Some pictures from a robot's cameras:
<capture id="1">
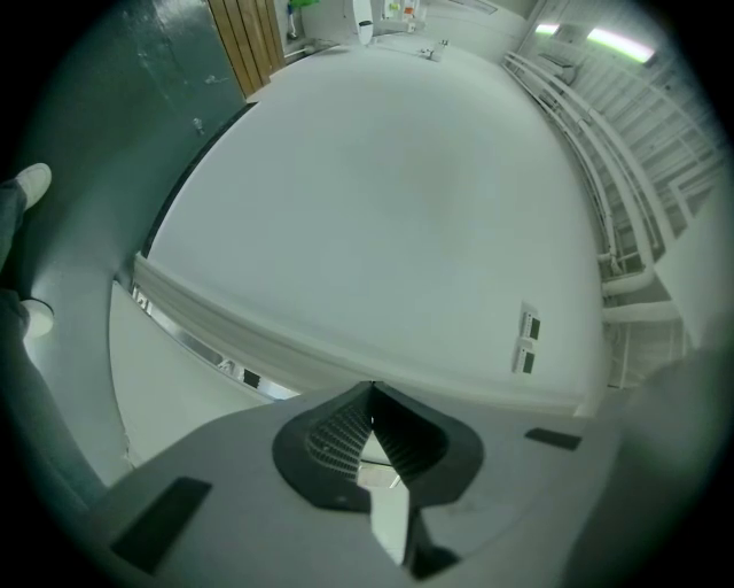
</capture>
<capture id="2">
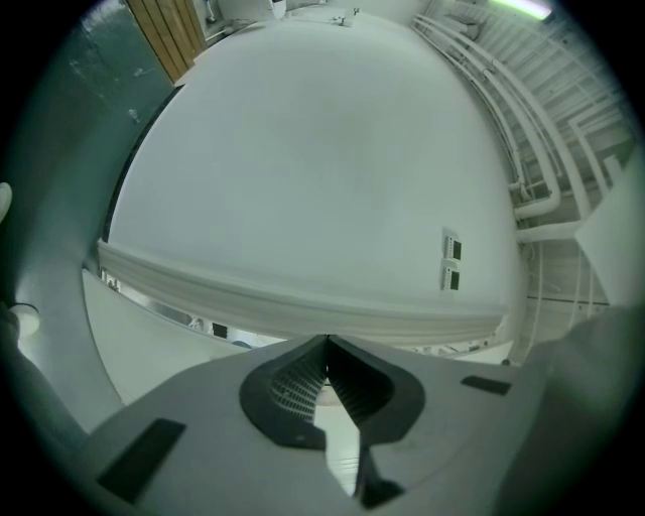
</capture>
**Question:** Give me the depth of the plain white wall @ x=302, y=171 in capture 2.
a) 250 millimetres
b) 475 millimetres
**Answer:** b

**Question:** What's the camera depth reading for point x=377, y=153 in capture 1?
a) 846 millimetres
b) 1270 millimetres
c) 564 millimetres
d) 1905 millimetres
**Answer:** c

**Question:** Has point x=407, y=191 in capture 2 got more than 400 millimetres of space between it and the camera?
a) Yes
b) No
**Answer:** a

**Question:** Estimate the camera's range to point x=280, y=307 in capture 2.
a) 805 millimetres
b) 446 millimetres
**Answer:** b

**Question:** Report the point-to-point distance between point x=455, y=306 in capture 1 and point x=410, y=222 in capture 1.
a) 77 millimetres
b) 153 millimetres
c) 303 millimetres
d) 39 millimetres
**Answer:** c

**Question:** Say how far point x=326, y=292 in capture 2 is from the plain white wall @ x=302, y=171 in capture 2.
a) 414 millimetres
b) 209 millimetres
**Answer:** a

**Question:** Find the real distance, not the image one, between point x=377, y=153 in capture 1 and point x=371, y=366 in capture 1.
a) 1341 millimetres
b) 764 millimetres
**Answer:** b

